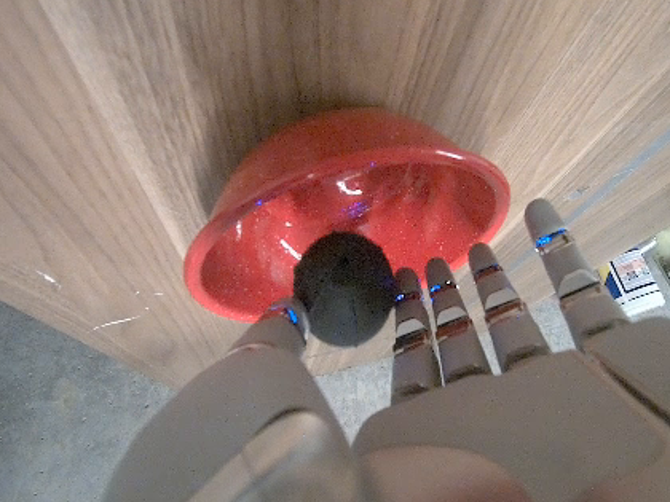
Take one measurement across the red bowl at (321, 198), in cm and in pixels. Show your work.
True span ≈ 11.8 cm
Opposite edges: (193, 242), (492, 164)
Apparent span = √((492 - 193)² + (242 - 164)²) = 309 px
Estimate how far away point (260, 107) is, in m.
0.151
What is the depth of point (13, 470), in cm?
64.9
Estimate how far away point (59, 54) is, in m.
0.113
